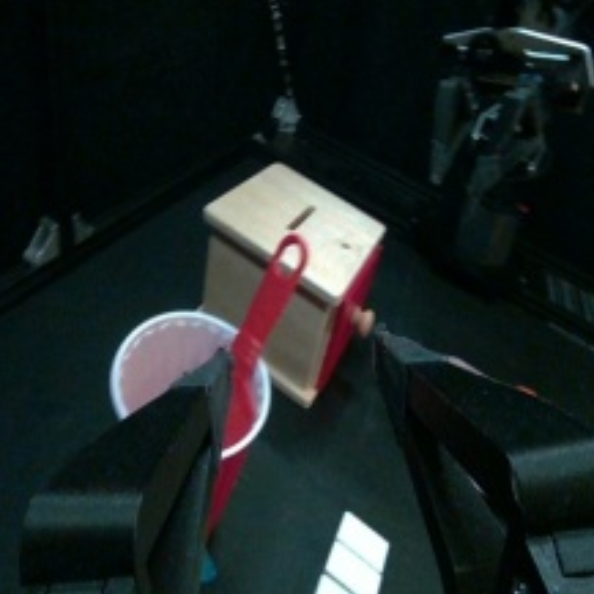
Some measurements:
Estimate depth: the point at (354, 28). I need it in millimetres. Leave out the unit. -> 882
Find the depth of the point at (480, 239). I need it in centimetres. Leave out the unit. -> 65.2
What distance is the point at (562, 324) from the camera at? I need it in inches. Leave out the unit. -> 27.1
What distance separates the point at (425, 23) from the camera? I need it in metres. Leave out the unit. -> 0.825
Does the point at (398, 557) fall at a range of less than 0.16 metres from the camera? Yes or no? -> No.
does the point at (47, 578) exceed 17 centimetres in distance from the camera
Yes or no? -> No.
